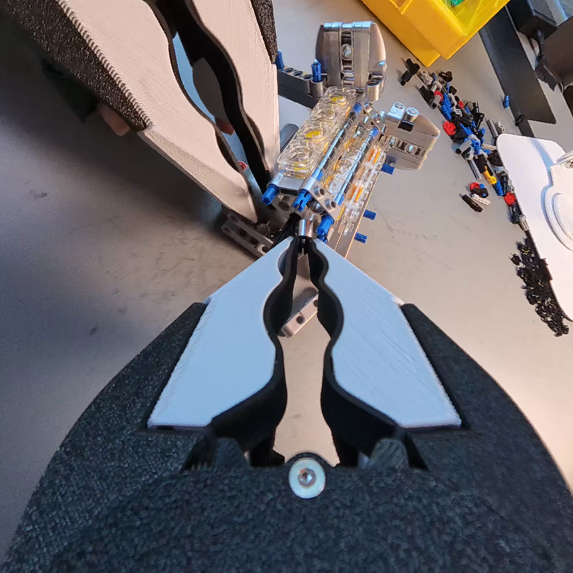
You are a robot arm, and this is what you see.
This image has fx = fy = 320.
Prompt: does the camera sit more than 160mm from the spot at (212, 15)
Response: Nope.

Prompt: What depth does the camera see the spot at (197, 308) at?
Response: About 96mm.

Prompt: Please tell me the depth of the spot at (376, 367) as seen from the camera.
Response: About 75mm.

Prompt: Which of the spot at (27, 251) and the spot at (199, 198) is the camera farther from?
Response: The spot at (199, 198).

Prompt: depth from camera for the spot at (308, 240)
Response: About 139mm.

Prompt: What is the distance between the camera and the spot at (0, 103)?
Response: About 166mm.

